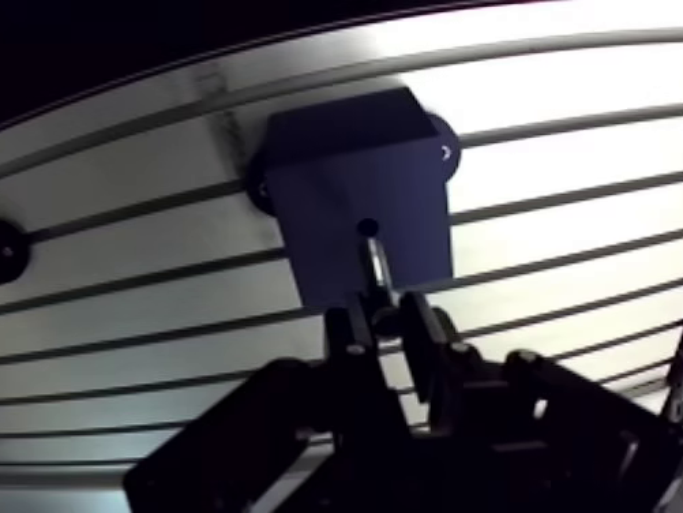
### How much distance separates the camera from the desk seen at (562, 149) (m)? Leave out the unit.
0.291

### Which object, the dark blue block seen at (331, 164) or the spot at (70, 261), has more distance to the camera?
spot at (70, 261)

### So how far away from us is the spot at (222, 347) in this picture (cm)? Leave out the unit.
36.0

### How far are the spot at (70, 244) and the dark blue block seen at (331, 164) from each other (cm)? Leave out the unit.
19.4

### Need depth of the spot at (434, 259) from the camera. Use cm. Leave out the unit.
24.2

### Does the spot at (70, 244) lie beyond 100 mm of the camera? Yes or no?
yes

